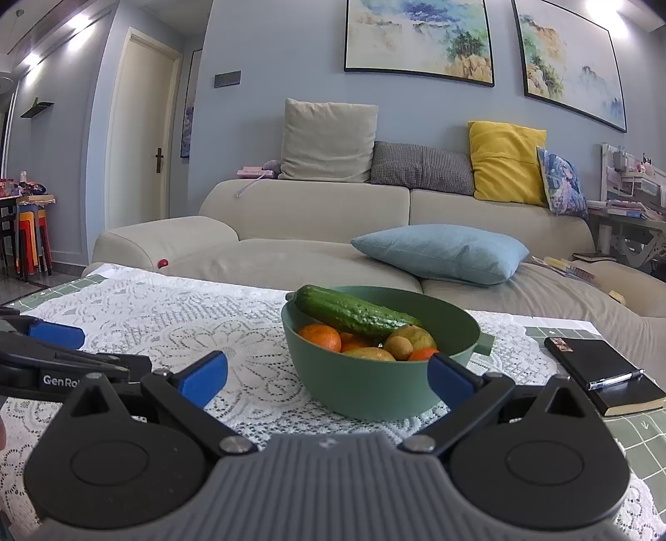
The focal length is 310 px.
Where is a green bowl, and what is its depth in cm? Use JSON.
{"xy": [366, 387], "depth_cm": 22.5}
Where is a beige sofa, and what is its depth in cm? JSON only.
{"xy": [316, 220], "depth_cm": 134.2}
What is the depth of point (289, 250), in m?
0.957
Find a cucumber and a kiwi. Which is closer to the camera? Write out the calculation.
Cucumber: pixel (354, 313), depth ~ 32.1 cm
Kiwi: pixel (397, 347), depth ~ 27.3 cm
Compare the depths: 27.3 < 32.1
Closer to the camera: kiwi
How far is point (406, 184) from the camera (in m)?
1.331
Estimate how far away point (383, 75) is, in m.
1.331
